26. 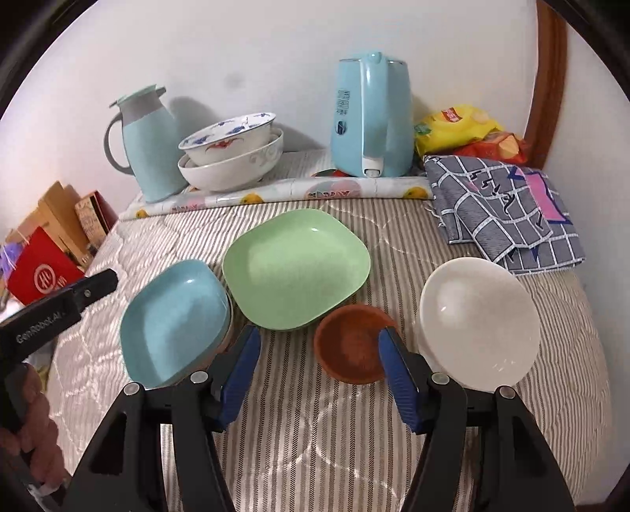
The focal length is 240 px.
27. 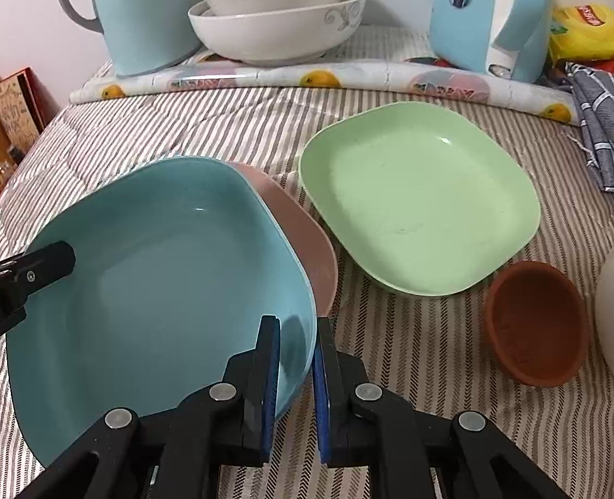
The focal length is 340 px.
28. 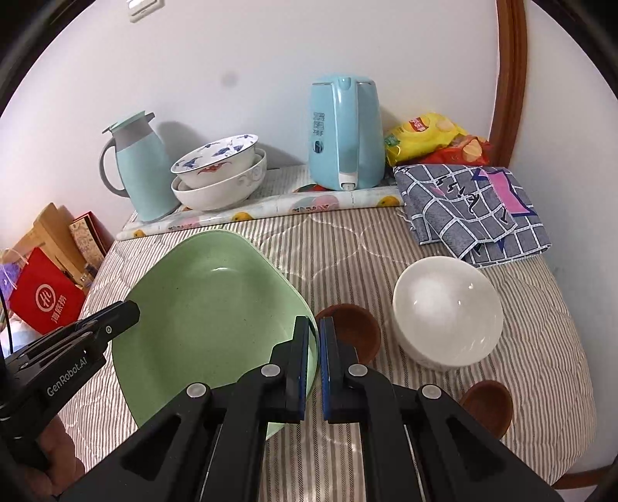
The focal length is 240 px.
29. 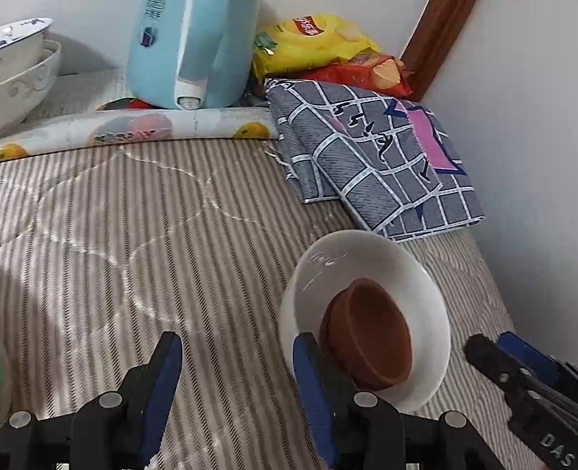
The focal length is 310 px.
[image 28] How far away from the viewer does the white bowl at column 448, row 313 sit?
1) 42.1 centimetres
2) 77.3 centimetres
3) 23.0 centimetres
3
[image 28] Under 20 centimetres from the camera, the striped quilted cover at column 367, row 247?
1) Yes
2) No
2
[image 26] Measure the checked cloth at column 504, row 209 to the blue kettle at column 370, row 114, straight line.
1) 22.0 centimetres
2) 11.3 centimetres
1
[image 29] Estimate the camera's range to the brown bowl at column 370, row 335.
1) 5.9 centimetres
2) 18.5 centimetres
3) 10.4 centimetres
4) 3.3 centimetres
2
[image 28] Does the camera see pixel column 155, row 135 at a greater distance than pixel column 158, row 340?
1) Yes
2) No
1
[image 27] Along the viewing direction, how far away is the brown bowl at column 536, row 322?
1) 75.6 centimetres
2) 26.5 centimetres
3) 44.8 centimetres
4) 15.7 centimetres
4
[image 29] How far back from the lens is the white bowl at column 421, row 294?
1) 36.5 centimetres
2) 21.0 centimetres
2
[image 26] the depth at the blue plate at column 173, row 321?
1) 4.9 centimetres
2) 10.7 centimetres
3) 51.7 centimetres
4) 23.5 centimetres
4
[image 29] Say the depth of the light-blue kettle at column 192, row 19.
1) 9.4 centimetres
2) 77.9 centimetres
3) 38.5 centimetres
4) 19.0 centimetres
4
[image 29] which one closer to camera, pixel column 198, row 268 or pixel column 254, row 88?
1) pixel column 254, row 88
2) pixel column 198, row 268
2
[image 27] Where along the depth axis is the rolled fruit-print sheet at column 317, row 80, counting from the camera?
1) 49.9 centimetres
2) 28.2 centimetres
2
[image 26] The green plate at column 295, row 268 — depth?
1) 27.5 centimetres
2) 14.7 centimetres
1
